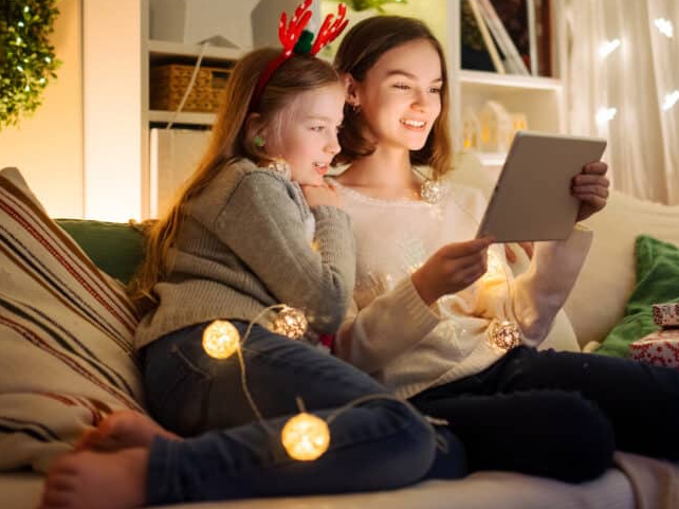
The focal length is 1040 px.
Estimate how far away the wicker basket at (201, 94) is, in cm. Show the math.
Edges: (149, 84), (226, 88)
Physical size ≈ 20.9 cm
Size in pixels = √((226 − 149)² + (88 − 84)²) = 77 px
Distance from the camera = focal length × physical size / size in pixels = 1040 × 20.9 / 77 = 282.3 cm
